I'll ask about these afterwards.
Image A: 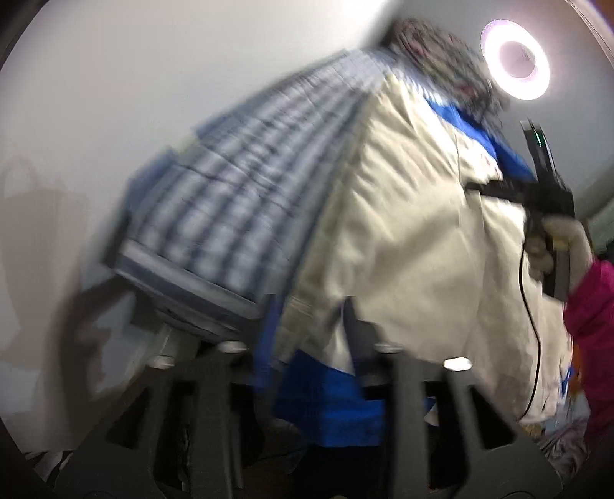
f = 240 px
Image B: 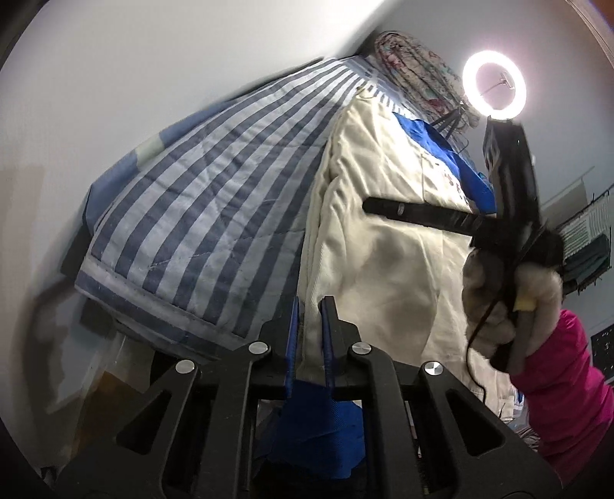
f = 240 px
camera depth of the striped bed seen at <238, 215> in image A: 16.6 cm
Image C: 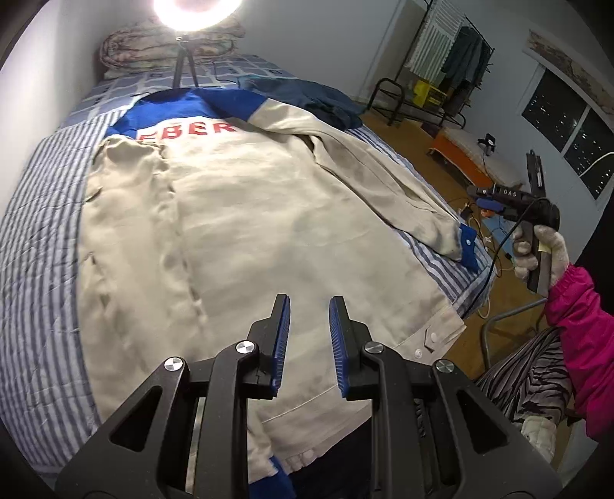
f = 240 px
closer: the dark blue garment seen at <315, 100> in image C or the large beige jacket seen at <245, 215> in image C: the large beige jacket
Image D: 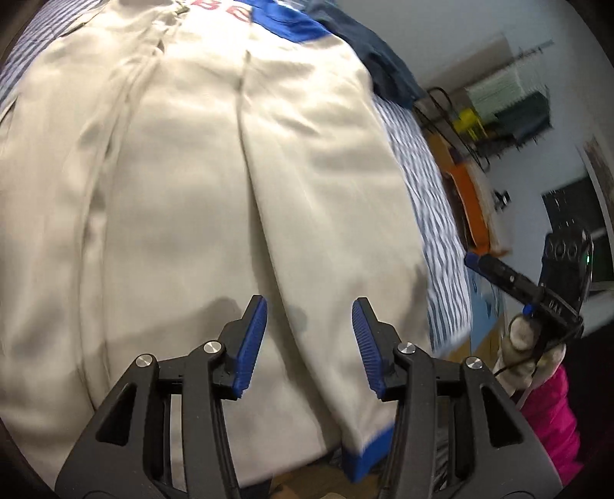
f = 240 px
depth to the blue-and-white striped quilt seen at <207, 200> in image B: 17.0 cm
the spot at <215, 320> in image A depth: 13.2 cm
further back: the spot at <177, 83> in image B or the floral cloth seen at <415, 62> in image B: the floral cloth seen at <415, 62> in image B
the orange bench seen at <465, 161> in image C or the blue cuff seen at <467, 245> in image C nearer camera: the blue cuff
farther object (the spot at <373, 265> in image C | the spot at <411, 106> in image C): the spot at <411, 106> in image C
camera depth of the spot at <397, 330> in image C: 24.0 cm
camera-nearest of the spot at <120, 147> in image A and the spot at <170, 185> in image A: the spot at <120, 147> in image A
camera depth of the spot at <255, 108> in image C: 39.8 cm
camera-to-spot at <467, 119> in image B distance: 96.0 cm
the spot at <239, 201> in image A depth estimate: 17.2 cm
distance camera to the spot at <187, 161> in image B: 17.4 cm
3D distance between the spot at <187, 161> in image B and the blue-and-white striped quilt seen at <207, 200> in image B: 4.3 cm
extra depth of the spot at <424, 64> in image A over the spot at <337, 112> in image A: 55.3 cm
